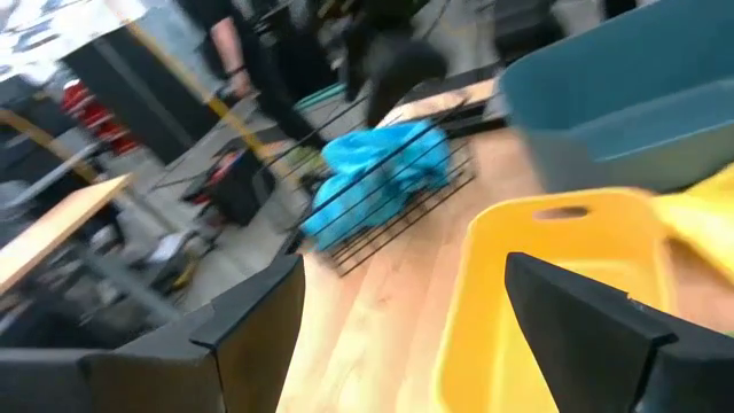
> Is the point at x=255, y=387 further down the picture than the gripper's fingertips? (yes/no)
Yes.
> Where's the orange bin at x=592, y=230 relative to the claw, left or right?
Going by the photo, right.
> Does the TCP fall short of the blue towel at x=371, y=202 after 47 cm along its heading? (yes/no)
No
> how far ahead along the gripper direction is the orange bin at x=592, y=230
20.4 cm more.
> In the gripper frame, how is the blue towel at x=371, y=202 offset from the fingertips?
Go 1.0 cm left, 9.8 cm down and 35.6 cm forward.
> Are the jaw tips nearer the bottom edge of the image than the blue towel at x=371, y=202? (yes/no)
Yes.
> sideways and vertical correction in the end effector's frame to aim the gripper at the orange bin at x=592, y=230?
The in-plane displacement from the gripper axis to the orange bin at x=592, y=230 amounts to 18.5 cm right and 7.2 cm down.
